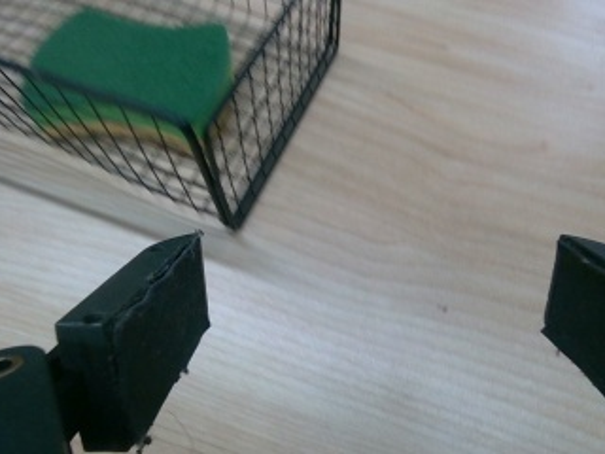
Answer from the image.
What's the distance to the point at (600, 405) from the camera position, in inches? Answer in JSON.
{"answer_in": 6.5}
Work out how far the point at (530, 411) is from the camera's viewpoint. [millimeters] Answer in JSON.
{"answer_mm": 164}
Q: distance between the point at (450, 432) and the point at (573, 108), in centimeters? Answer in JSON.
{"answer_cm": 20.5}
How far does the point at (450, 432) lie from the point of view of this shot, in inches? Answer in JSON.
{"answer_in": 6.4}
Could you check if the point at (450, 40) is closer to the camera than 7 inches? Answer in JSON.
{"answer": false}
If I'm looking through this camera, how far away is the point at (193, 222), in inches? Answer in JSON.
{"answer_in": 8.3}
